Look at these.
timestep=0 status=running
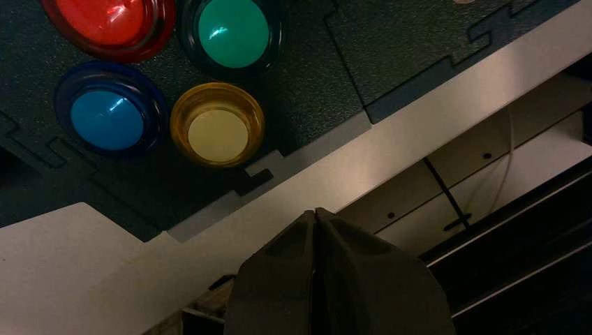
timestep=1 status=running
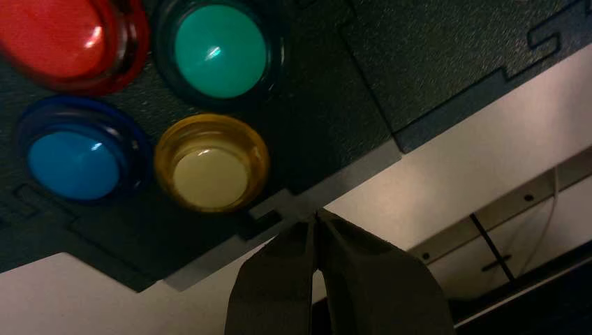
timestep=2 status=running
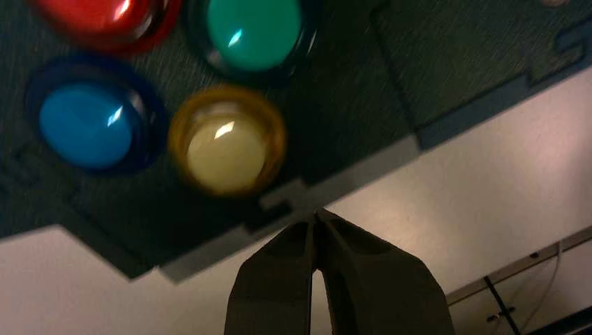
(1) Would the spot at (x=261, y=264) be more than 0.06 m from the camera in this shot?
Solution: yes
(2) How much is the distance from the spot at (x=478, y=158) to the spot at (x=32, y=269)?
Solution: approx. 0.327 m
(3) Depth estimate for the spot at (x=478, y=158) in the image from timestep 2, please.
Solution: approx. 0.213 m
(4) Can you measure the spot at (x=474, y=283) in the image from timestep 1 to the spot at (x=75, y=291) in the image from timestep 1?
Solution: approx. 0.473 m
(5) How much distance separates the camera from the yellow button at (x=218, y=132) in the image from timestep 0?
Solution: approx. 0.109 m
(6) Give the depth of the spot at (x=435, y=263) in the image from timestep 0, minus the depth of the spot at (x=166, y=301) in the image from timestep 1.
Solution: 0.058 m
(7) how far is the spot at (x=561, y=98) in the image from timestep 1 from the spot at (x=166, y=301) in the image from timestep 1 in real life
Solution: approx. 0.335 m
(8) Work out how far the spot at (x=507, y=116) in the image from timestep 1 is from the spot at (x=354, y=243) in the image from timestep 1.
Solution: approx. 0.177 m
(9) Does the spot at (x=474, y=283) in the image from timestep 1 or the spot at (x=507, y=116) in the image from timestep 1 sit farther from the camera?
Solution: the spot at (x=474, y=283) in the image from timestep 1
